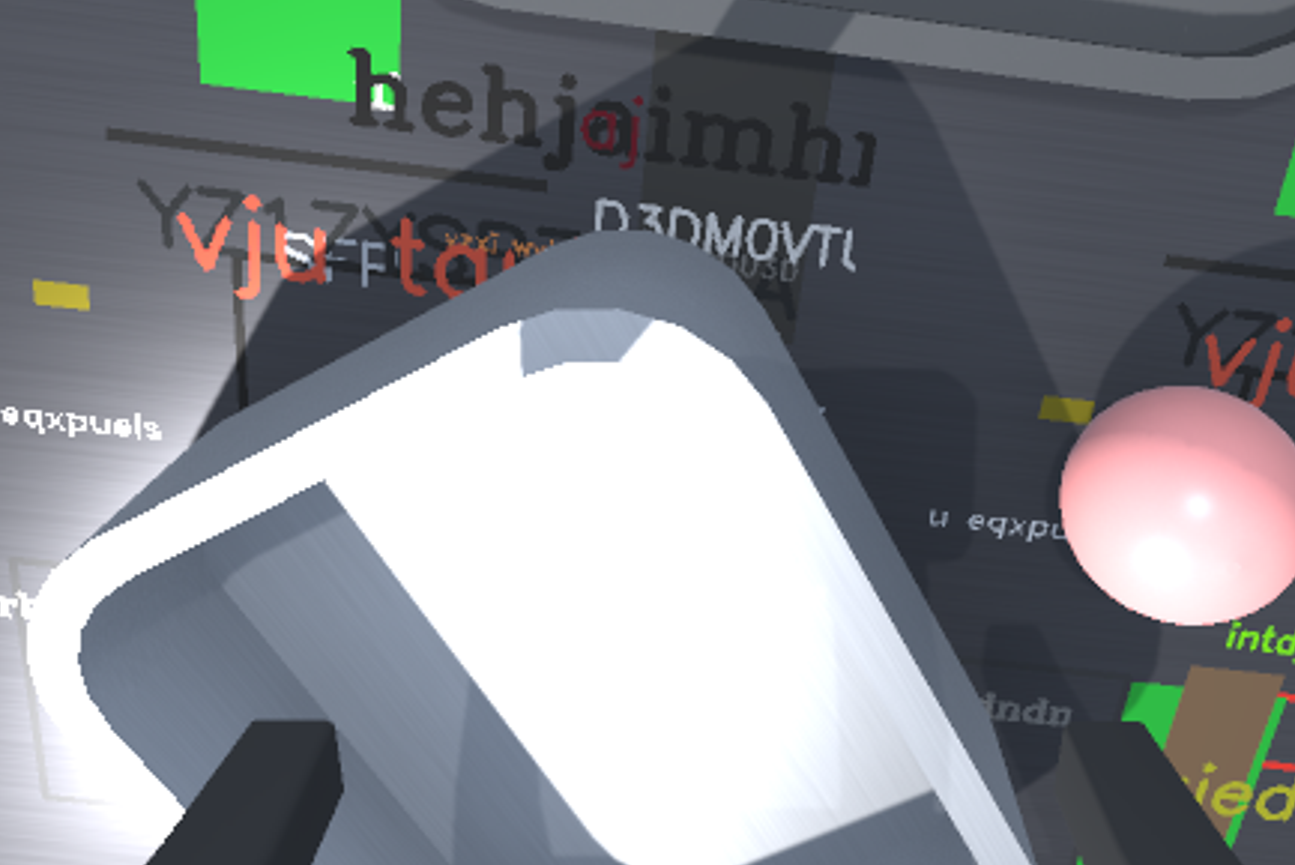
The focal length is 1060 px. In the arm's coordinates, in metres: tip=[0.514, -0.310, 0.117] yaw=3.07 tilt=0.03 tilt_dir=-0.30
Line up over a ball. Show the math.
Ball: at (1188, 504)
Where the gripper would land: (718, 453)
Offset right in the image ≈ 0.071 m
Offset up in the image ≈ 0.010 m, after correcting for the viewing angle (in raw pixels, the point is below the landing spot)
Image right, in the arm's axes = (cos(yaw), sin(yaw)) = (cos(3.07), sin(3.07)) = (-0.997, 0.072)
Image up, in the arm's axes = (-sin(yaw), cos(yaw)) = (-0.072, -0.997)
Move = offset right × image right + offset up × image up = 0.071 × (-0.997, 0.072) + 0.010 × (-0.072, -0.997) = (-0.072, -0.005) m
New position = tip + move = (0.514, -0.310) + (-0.072, -0.005) = (0.442, -0.315) m
Distance to move = √((-0.072)² + (-0.005)²) = 0.072 m
Lined up already (within 0.02 m)? 0.072 ≥ 0.02, so no
